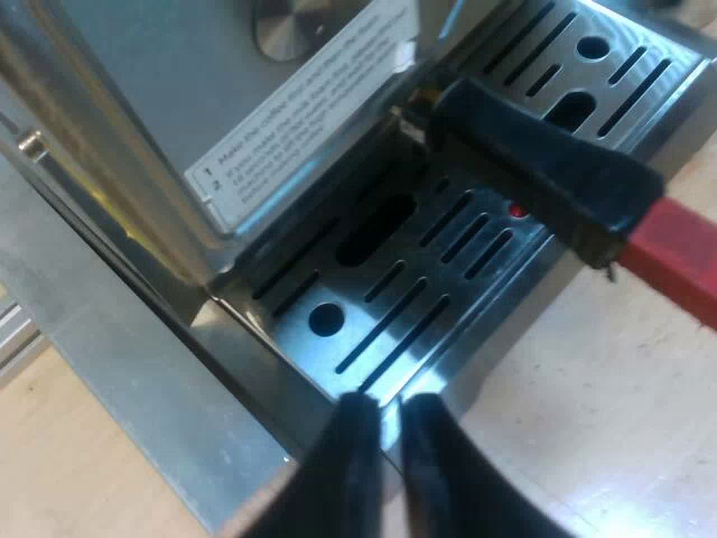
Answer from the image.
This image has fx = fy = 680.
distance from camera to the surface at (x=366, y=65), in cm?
16.3 centimetres

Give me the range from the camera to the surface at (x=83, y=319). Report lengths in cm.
37.6 centimetres

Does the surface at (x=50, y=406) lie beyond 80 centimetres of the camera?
no

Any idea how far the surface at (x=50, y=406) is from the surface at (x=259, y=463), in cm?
16.5 centimetres

